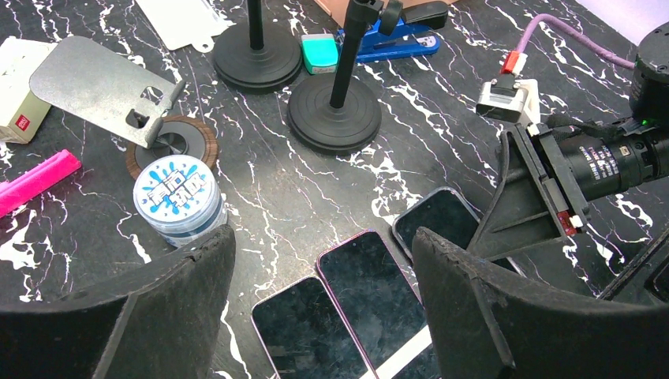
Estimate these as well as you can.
### can u tell if the pink marker is left or right of gripper
left

### Where along the depth axis is the round blue-and-white tin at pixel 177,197, counting from the camera (metres)? Digits only.
0.273

### left or right for the round blue-and-white tin
left

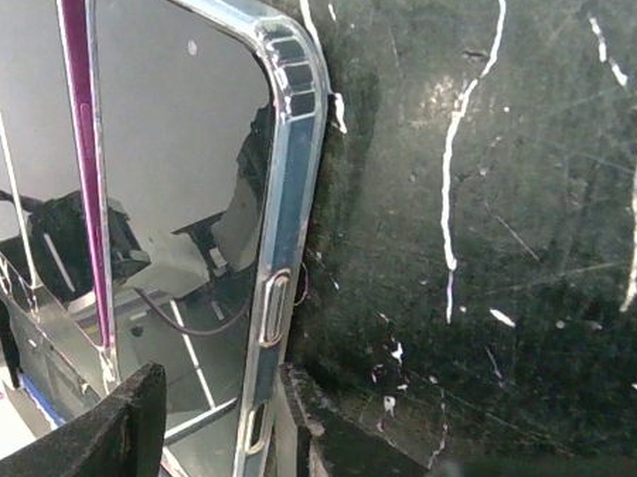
### Where along the depth axis is the phone at pixel 210,75, counting from the camera (metres)? Digits only.
0.119

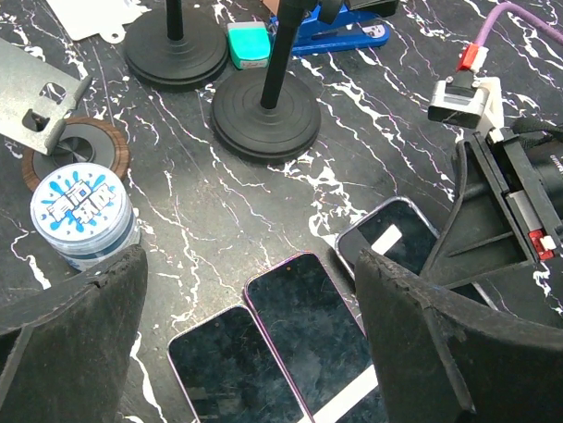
### Where along the depth axis is the round blue-and-white tin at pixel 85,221, counting from the camera (metres)? Digits only.
0.272

